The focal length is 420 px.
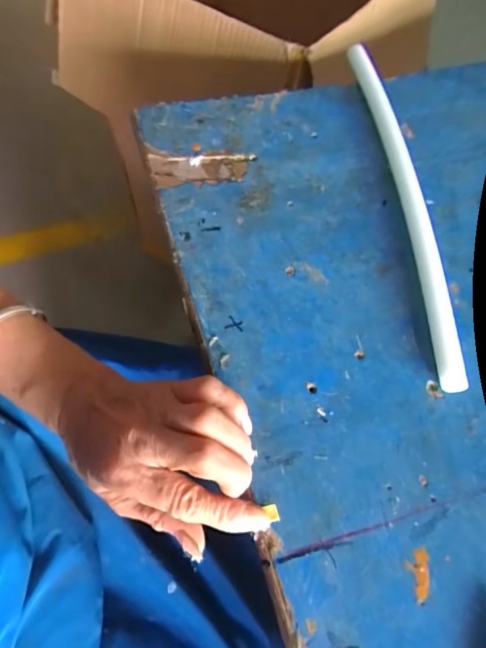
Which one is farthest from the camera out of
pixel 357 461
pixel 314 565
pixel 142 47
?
pixel 142 47

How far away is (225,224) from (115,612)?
1.018 feet

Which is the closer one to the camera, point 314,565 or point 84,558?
point 314,565

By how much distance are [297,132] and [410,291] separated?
0.537ft

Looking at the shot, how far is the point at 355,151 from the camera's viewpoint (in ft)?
1.112

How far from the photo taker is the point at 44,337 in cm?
27.2

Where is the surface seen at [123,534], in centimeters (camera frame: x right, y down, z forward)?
(-9.8, 17.1, 34.0)

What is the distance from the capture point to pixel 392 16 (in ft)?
1.698

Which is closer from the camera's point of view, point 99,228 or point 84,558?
point 84,558

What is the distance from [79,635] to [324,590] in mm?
194

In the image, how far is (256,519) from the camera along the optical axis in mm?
216

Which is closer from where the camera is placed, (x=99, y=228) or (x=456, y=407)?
(x=456, y=407)

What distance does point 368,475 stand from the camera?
9.32 inches

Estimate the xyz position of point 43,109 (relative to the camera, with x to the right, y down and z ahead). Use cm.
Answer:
(-66.4, -71.1, 138.3)

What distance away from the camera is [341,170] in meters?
0.329

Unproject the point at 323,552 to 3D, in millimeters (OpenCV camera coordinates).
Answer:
(42, 120, 218)

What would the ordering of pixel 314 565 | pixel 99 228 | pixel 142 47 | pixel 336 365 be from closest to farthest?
1. pixel 314 565
2. pixel 336 365
3. pixel 142 47
4. pixel 99 228

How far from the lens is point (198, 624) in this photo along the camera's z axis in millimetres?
339

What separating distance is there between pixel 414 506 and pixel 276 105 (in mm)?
322

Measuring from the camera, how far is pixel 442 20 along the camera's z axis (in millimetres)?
1572

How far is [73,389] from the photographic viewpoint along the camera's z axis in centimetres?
25.3

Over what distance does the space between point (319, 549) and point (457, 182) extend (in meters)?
0.291

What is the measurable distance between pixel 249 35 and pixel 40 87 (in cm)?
122.4
